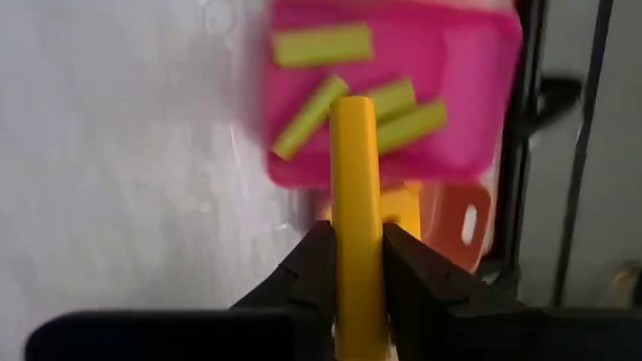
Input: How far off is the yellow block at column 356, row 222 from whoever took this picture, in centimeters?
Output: The depth is 9.6 cm.
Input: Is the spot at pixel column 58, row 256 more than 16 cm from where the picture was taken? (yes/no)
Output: yes
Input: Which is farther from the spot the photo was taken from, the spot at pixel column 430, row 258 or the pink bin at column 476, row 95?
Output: That would be the pink bin at column 476, row 95.
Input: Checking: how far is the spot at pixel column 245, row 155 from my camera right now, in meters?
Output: Its depth is about 0.286 m.
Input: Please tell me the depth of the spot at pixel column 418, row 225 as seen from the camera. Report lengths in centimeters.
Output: Estimated at 29.6 cm.
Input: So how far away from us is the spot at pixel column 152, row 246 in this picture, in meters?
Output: 0.285 m, roughly.
